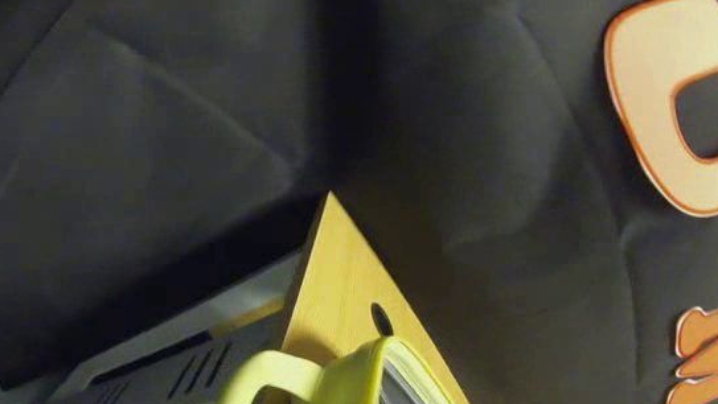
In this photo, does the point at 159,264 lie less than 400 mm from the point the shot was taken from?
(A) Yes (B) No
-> (B) No
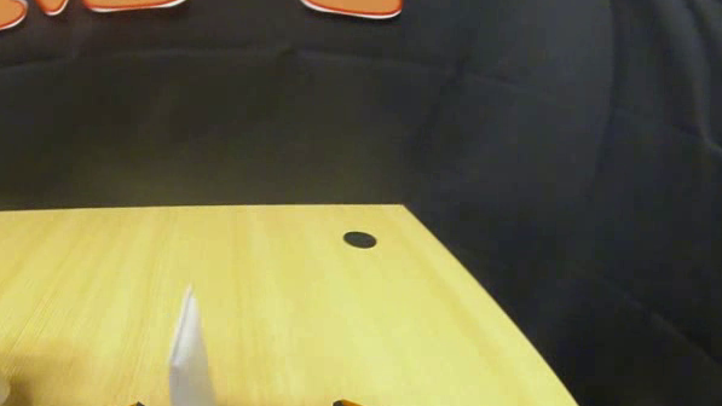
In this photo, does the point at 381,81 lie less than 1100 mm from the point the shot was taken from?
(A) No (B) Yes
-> (B) Yes
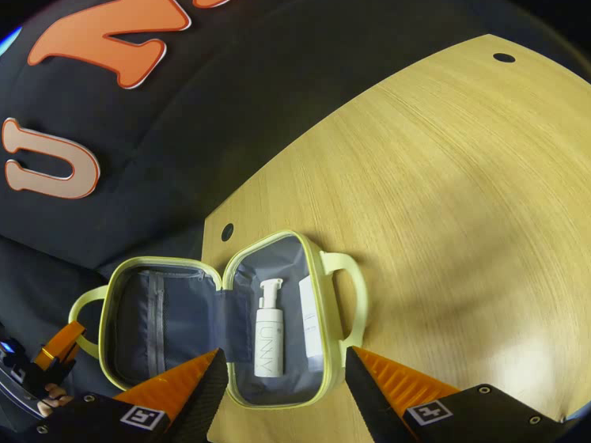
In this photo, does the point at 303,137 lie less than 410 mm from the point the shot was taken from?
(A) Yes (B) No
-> (B) No
